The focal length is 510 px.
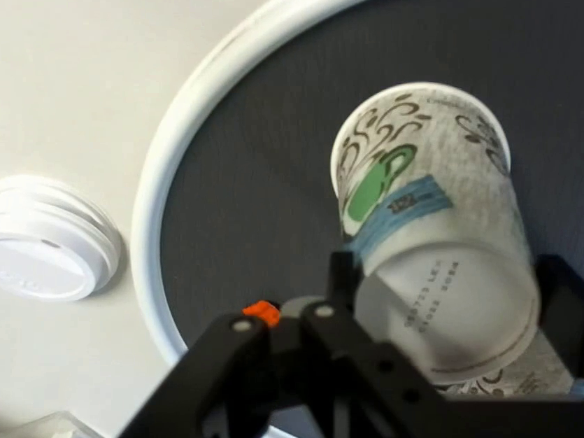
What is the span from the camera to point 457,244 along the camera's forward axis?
0.144m

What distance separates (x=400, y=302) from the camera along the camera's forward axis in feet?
0.511

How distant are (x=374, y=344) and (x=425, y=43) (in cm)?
19.9

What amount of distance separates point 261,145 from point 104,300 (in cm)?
19.1

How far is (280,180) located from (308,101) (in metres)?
0.054

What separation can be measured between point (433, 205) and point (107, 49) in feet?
0.705

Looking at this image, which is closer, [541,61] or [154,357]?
[541,61]

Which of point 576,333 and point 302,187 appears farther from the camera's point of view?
point 302,187

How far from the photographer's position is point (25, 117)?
32.1 centimetres

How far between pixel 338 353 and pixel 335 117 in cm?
20.2

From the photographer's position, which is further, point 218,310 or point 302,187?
point 218,310

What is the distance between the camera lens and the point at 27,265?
35.8 cm

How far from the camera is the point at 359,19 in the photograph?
0.830ft

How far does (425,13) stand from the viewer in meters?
0.248

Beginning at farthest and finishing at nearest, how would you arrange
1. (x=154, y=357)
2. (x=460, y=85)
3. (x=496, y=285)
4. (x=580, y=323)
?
(x=154, y=357)
(x=460, y=85)
(x=496, y=285)
(x=580, y=323)

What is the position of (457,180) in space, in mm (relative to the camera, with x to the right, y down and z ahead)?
(55, -13, 167)

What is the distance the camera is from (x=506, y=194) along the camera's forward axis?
0.566 feet

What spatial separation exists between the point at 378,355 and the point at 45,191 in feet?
0.998

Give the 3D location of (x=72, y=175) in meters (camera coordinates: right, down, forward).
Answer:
(-0.137, -0.027, 0.341)

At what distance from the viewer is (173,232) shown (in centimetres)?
34.1

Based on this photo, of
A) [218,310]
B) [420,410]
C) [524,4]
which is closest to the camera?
[420,410]

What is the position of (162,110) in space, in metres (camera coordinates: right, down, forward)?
(-0.074, -0.063, 0.309)

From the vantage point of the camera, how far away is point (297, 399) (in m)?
0.120
